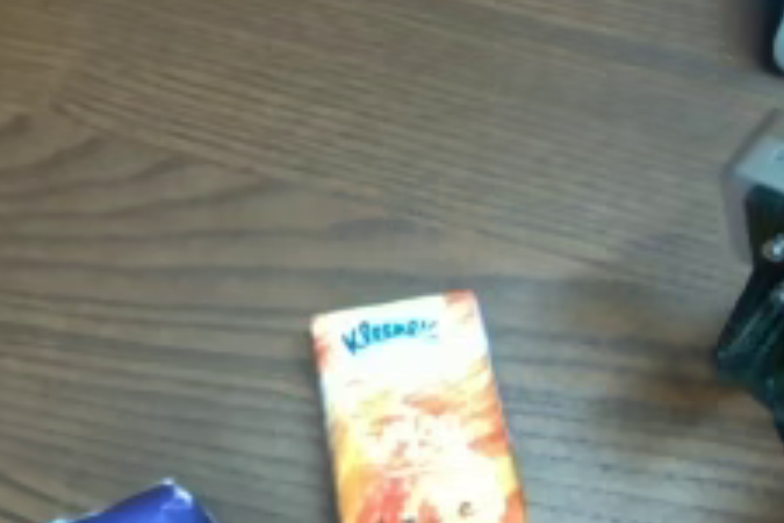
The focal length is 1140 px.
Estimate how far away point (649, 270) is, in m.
0.38
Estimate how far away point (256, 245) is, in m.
0.40
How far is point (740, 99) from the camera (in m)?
0.41
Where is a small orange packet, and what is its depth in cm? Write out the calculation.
Location: (405, 381)
Edge pixels: (327, 439), (503, 412)
Span in the image = sqrt((503 - 327)^2 + (439 - 412)^2) = 178 px
Actual span: about 5.3 cm
Distance = focal length * actual span / span in the image = 1140 * 5.3 / 178 = 33.9 cm
